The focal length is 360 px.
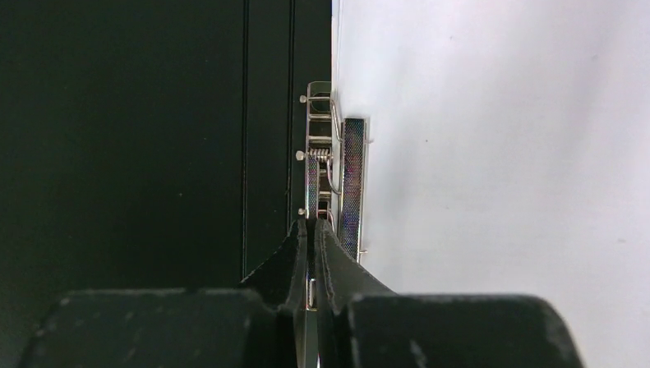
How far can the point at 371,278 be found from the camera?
0.085 m

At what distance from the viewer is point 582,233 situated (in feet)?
0.632

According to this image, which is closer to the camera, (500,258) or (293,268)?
(293,268)

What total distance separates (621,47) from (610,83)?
0.057 feet

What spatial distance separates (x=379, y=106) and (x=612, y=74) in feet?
0.380

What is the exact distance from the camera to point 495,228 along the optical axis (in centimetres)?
20.0

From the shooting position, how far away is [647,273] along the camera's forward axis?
0.189m

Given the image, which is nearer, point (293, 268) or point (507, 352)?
point (507, 352)

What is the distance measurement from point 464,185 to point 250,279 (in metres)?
0.151

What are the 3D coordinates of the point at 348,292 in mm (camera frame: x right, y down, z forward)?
(5, 23, 76)

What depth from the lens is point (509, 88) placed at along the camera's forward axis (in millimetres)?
191

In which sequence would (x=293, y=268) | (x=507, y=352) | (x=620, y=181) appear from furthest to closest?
(x=620, y=181)
(x=293, y=268)
(x=507, y=352)

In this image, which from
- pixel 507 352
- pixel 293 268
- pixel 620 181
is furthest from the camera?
pixel 620 181

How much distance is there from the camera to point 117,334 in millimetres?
31

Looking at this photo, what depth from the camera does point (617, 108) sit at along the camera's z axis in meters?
0.182

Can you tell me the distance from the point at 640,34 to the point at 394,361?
22.5 centimetres

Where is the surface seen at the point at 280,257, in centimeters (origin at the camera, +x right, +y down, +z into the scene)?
(-1.3, 2.1, 10.1)

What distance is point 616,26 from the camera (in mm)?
177

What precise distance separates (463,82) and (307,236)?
0.428 ft

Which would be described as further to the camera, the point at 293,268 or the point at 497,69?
the point at 497,69

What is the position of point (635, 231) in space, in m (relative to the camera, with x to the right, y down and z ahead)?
(0.162, 0.025, 0.188)

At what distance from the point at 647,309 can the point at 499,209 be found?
0.091m

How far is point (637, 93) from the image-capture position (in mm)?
180
